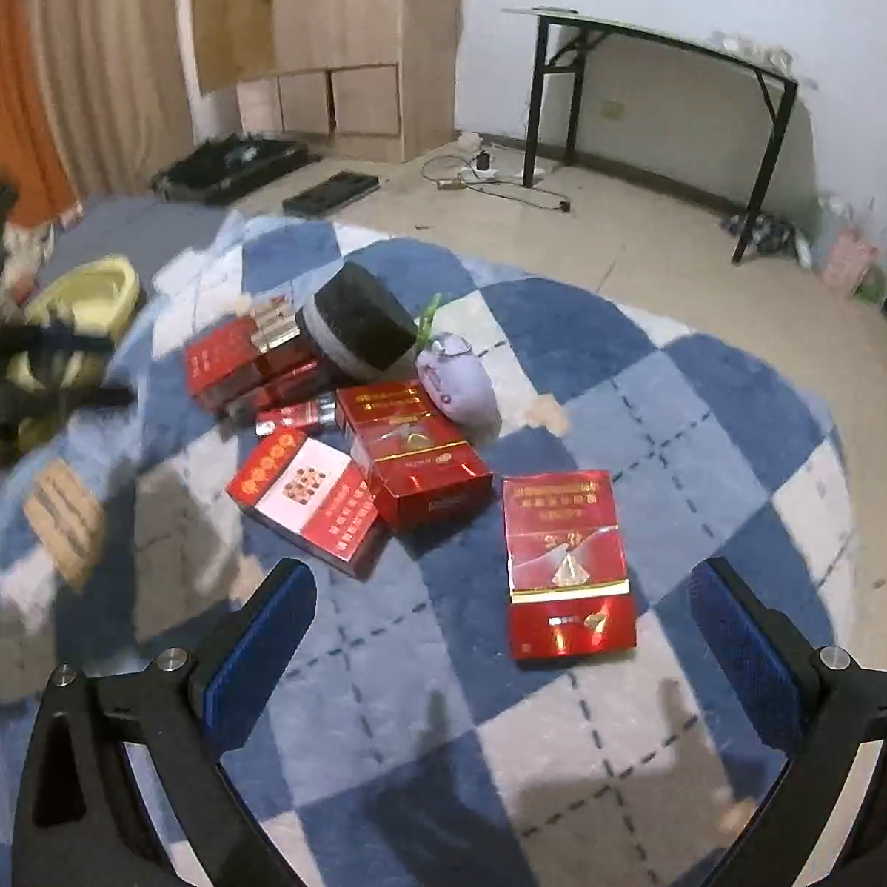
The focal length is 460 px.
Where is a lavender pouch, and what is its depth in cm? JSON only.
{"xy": [459, 380], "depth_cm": 25.7}
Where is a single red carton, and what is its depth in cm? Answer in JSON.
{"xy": [566, 562], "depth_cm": 20.7}
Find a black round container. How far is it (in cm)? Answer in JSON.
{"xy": [363, 329], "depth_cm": 26.3}
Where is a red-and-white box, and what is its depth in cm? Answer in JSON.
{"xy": [307, 503], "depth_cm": 23.0}
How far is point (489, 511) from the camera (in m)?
0.249
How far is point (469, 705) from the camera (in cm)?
18.8
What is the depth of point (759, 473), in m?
0.254
